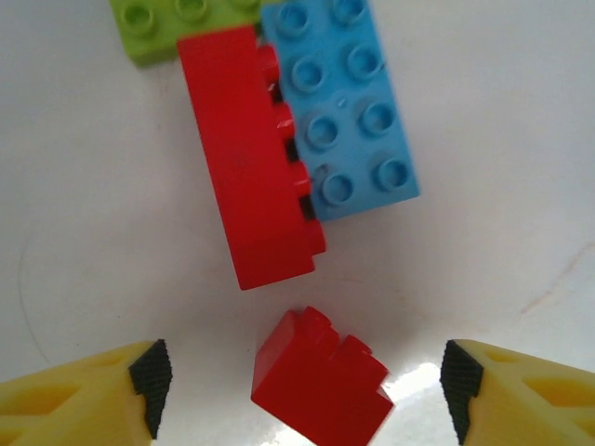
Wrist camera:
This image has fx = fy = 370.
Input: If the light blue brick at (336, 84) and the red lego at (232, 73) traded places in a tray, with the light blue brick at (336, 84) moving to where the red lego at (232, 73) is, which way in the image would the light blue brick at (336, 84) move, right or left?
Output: left
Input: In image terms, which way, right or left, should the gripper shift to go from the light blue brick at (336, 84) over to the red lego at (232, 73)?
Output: left
